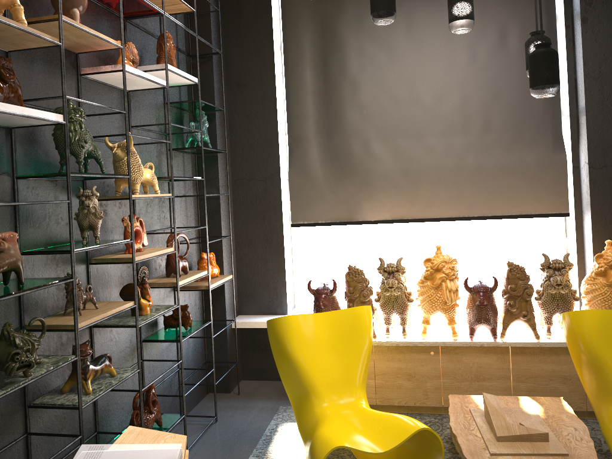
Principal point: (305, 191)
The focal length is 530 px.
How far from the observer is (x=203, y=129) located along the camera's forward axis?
4.03m

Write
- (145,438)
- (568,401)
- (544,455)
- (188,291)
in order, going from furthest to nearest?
(188,291) > (568,401) > (544,455) > (145,438)

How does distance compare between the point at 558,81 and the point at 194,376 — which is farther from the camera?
the point at 194,376

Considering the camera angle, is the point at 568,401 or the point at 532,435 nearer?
the point at 532,435

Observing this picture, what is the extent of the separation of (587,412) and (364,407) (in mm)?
1647

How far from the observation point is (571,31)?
400 cm

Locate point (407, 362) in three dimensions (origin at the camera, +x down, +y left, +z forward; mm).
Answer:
(1190, -704, 3672)

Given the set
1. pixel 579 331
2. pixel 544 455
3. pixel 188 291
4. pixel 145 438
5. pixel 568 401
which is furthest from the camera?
pixel 188 291

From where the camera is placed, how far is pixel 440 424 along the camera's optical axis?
3.50 metres

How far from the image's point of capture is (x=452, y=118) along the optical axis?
419 cm

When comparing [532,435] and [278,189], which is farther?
[278,189]

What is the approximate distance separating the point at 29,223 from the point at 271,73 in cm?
256

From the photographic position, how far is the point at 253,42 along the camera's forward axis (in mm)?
4507

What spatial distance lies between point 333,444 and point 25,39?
2204 millimetres

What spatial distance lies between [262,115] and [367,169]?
3.33ft

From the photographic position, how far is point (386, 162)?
4.28 meters

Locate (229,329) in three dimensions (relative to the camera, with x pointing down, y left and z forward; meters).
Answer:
(1.13, 0.62, 4.33)

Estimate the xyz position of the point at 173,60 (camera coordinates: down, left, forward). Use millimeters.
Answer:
(-844, 860, 3419)

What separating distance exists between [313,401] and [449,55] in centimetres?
279

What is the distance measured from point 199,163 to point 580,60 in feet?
9.79

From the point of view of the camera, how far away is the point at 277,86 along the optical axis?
4.52m

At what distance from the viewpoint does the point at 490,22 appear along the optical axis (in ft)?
13.5

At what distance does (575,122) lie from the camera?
13.1 feet
